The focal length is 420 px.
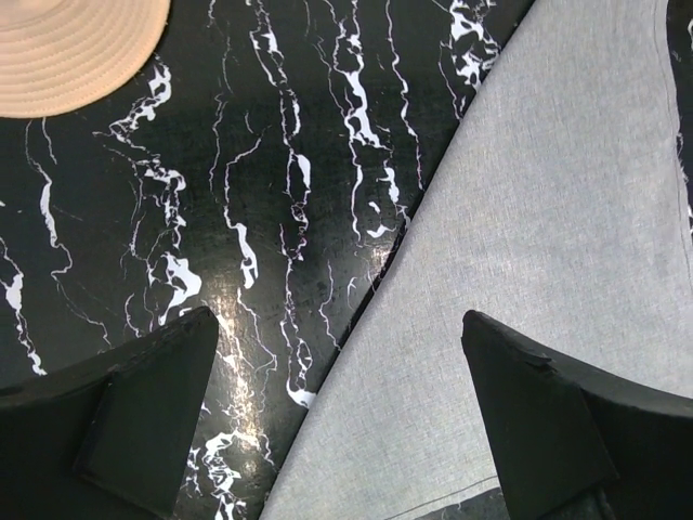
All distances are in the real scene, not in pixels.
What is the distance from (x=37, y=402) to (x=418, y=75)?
34.5 cm

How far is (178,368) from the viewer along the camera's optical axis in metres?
0.113

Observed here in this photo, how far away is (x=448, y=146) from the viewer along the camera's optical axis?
0.343 meters

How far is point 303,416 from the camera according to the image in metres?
0.355

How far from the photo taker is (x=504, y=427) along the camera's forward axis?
115 millimetres

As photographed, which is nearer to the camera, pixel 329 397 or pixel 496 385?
pixel 496 385

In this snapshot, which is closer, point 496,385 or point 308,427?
point 496,385

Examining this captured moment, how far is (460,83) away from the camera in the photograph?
34.7 cm

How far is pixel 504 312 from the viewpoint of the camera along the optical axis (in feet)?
1.200

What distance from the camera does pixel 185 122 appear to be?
325 mm

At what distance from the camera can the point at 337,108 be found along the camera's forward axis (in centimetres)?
33.7

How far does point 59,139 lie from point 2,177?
0.164ft

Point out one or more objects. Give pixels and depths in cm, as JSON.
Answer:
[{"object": "straw hat", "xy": [65, 43], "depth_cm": 28.3}]

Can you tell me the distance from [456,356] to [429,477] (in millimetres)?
111

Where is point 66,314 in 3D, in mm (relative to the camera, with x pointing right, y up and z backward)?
(-220, -40, -326)

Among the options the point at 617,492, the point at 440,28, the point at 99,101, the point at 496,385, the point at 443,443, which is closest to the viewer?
the point at 617,492

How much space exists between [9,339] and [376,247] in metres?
0.296

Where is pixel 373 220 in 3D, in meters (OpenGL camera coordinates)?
(0.021, 0.036, -0.348)
